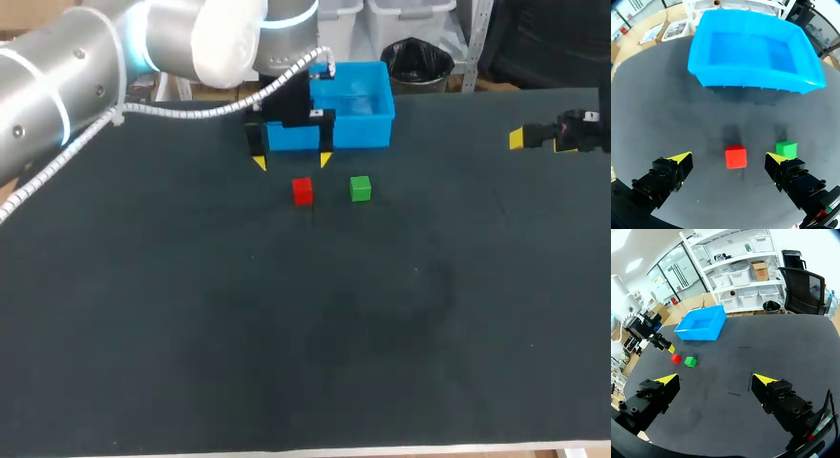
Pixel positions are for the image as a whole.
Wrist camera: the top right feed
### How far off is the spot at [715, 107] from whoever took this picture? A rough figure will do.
~172 mm

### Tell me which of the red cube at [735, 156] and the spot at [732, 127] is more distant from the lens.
the spot at [732, 127]

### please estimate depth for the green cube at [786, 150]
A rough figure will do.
~139 mm

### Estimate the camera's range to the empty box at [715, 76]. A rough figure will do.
~132 mm

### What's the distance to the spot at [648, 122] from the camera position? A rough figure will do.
~165 mm

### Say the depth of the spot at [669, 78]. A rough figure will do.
~174 mm

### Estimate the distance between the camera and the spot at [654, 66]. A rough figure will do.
~176 mm

